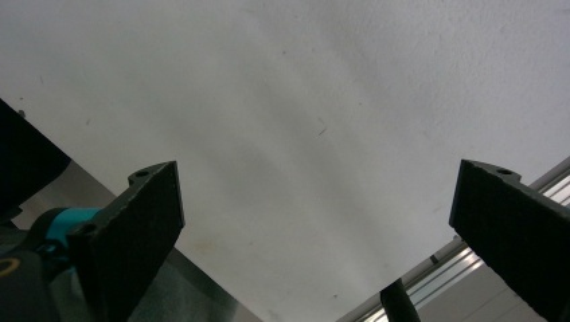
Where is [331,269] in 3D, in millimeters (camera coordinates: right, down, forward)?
(26, 60, 160)

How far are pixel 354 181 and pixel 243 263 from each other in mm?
71

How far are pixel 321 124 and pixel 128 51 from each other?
89 mm

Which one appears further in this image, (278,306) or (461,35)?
(278,306)

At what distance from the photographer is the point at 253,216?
147mm

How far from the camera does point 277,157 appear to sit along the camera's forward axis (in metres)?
0.141

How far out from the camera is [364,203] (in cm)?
15.3

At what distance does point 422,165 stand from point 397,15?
7.4 cm

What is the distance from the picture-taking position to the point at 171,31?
0.397 ft

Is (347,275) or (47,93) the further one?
(347,275)

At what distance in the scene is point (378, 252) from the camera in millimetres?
161

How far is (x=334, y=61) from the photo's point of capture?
0.434 feet

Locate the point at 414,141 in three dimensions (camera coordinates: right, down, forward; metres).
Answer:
(0.066, -0.010, 0.147)

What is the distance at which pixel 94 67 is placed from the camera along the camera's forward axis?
121mm

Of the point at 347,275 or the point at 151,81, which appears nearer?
the point at 151,81

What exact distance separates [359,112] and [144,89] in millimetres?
98

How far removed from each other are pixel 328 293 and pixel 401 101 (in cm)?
11.1

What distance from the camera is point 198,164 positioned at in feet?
0.449

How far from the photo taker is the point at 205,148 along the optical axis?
0.135m

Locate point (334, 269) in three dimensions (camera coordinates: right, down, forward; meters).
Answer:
(0.027, 0.060, 0.160)

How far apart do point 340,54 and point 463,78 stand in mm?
63
